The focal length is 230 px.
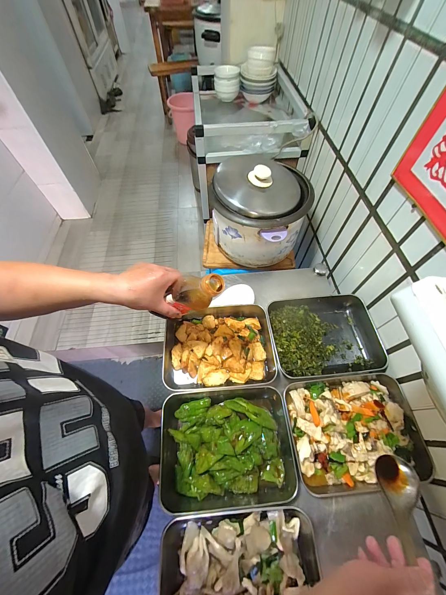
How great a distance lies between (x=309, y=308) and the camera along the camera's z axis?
61.7cm

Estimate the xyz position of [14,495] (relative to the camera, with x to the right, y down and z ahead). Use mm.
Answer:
(-161, 152, 175)

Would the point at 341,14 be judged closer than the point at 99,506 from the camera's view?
No

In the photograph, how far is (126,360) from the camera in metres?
1.297

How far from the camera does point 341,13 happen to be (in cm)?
62.4

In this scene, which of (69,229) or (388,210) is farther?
(69,229)

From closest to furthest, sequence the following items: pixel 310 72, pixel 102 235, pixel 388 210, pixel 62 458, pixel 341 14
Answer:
1. pixel 62 458
2. pixel 388 210
3. pixel 341 14
4. pixel 310 72
5. pixel 102 235

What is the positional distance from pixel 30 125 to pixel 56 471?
1631 millimetres

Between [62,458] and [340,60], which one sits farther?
[340,60]

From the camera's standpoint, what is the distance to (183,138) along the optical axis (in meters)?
2.200

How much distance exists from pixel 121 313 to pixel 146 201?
3.244ft

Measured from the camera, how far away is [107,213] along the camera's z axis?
166.7cm

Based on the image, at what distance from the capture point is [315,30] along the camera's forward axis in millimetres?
791

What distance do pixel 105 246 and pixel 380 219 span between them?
151.1 cm

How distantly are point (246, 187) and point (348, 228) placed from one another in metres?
0.313

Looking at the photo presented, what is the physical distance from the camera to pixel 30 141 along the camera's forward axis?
121.1 cm

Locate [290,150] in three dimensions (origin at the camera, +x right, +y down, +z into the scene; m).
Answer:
(0.244, -0.531, 0.824)

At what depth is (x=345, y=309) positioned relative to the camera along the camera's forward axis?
61.9 centimetres

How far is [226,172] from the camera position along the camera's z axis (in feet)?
2.285

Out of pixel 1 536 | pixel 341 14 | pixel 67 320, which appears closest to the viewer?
pixel 1 536

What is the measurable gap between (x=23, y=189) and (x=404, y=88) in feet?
5.942

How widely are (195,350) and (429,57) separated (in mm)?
702

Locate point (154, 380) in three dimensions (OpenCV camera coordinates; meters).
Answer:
(-0.383, 0.463, 1.272)
